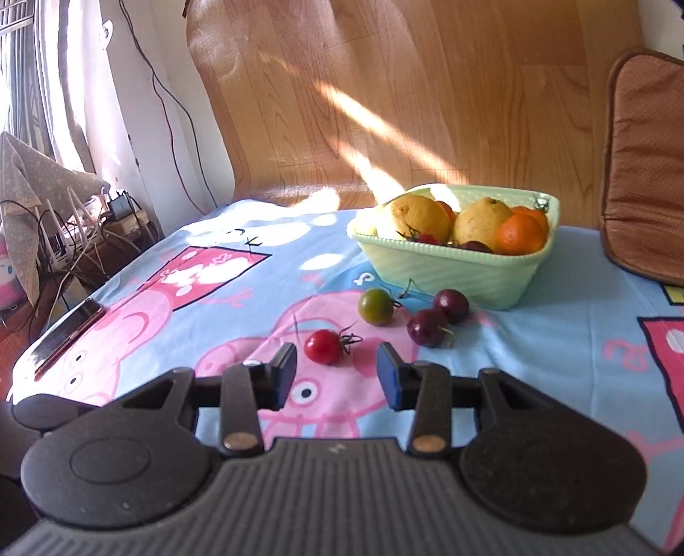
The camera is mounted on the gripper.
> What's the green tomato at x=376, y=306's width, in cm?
2.7 cm
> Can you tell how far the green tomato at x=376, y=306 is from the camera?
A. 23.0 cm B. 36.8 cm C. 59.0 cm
A. 23.0 cm
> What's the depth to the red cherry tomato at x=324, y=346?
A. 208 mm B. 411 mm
A. 208 mm
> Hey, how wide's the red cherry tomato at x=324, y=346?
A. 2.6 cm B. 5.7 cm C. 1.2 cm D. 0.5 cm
A. 2.6 cm
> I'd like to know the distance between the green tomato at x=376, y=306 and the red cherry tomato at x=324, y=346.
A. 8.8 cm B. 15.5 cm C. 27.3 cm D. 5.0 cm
D. 5.0 cm
